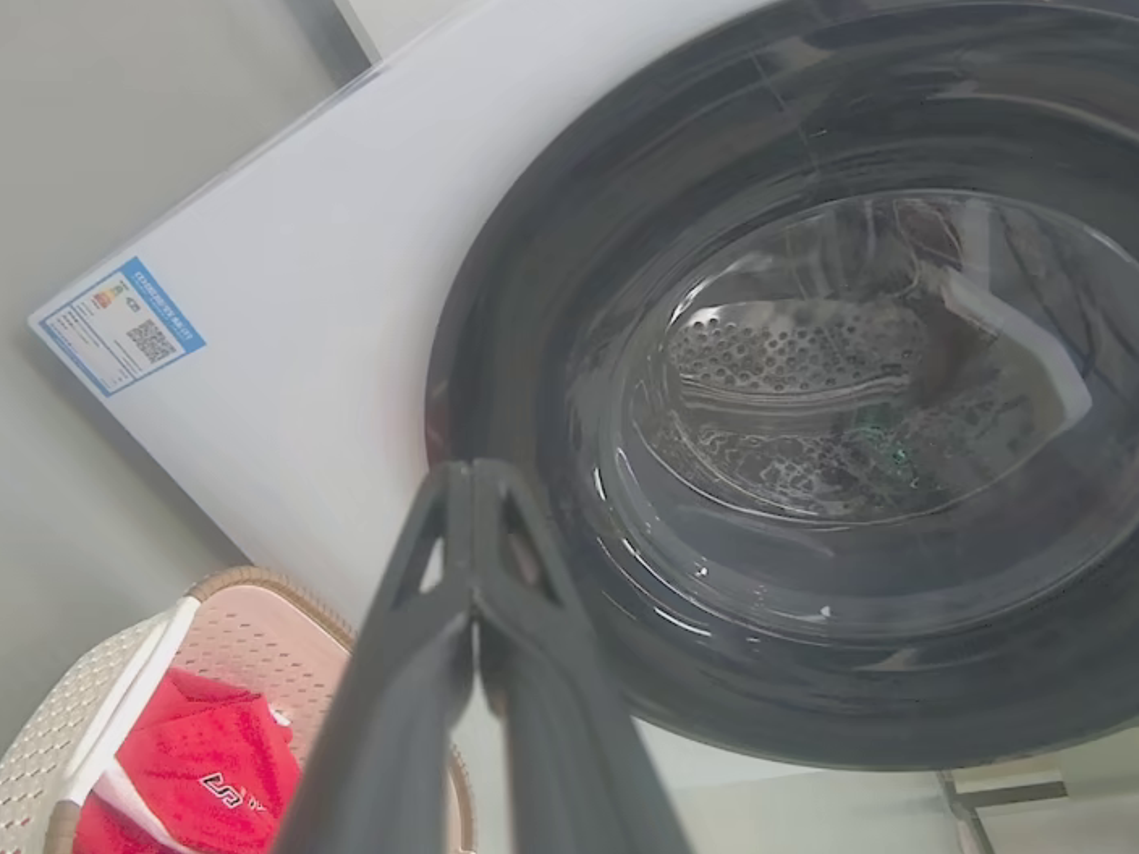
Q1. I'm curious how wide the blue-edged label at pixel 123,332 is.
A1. 0.067 m

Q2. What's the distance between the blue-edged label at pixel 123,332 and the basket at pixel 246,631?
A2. 0.219 m

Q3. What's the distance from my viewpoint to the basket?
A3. 0.537 m

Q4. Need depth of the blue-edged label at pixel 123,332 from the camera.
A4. 0.536 m

